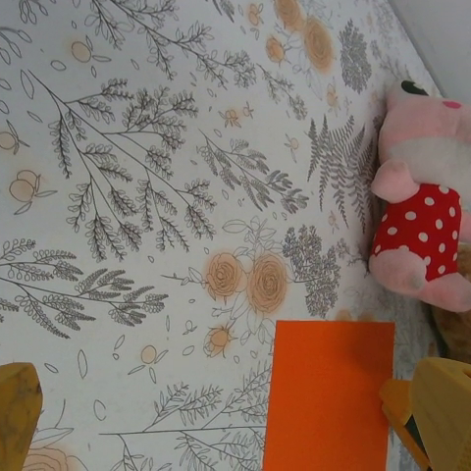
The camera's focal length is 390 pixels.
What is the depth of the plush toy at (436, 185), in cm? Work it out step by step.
Actual span ≈ 17.3 cm
Edge pixels: (418, 298), (450, 100)
Span in the image = √((450 − 418)² + (298 − 100)²) = 201 px
Distance = focal length × actual span ÷ span in the image = 390 × 17.3 ÷ 201 = 33.6 cm
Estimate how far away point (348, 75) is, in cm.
33.6
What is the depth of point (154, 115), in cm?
20.1
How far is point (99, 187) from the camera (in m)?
0.18
